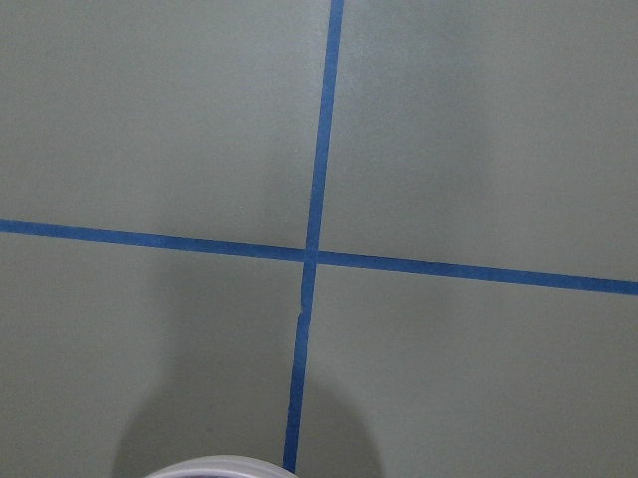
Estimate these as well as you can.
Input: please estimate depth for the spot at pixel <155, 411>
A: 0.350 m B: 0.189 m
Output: A
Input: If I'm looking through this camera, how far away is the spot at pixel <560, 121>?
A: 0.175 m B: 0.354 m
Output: B
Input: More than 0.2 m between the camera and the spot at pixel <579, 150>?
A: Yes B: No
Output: A
